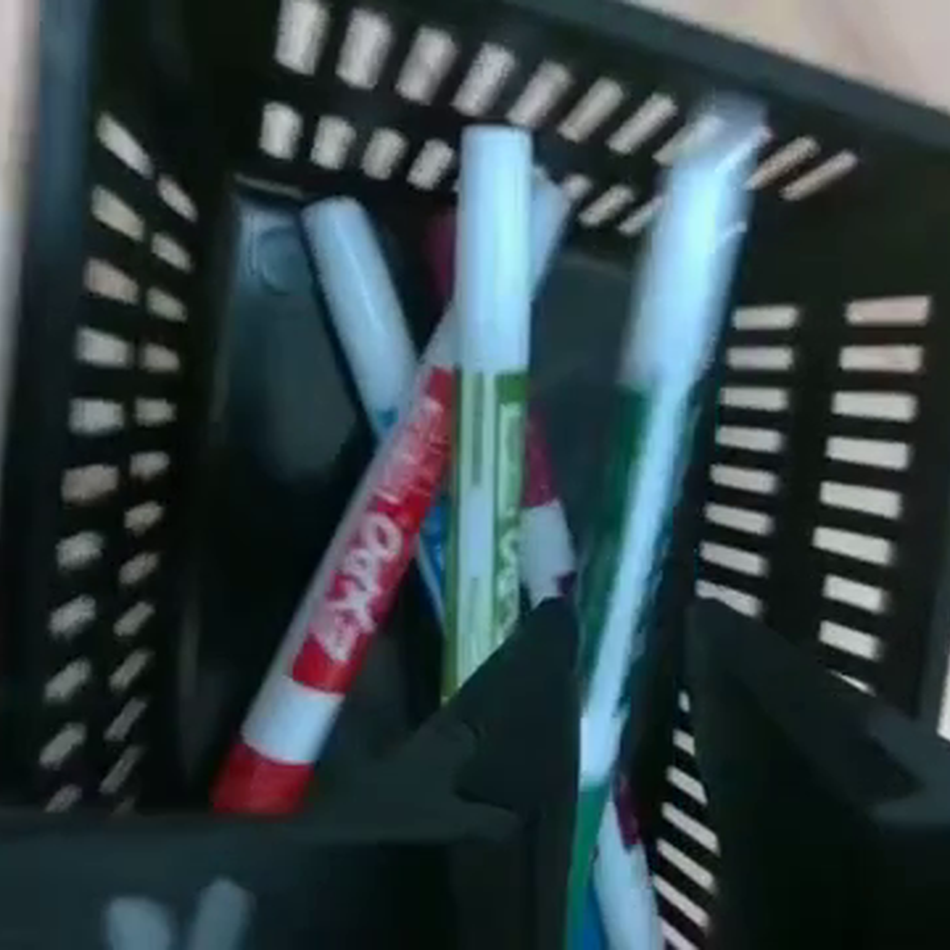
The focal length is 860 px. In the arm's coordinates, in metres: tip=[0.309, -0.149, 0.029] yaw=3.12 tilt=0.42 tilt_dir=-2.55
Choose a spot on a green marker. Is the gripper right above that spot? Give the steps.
Green marker: at (666, 344)
Where the gripper would land: (587, 596)
Gap right in the picture: about 0.009 m
Gap up in the picture: about 0.036 m
Picture right, in the arm's axes = (cos(yaw), sin(yaw)) = (cos(3.12), sin(3.12)) = (-1.000, 0.022)
Picture up, in the arm's axes = (-sin(yaw), cos(yaw)) = (-0.022, -1.000)
Move = gap right * picture right + gap up * picture up = 0.009 * (-1.000, 0.022) + 0.036 * (-0.022, -1.000) = (-0.010, -0.036) m
Target = tip + move = (0.309, -0.149) + (-0.010, -0.036) = (0.299, -0.185) m
Length of the move = sqrt((-0.010)^2 + (-0.036)^2) = 0.037 m
Lined up (within 0.02 m)? 0.037 >= 0.02, so no
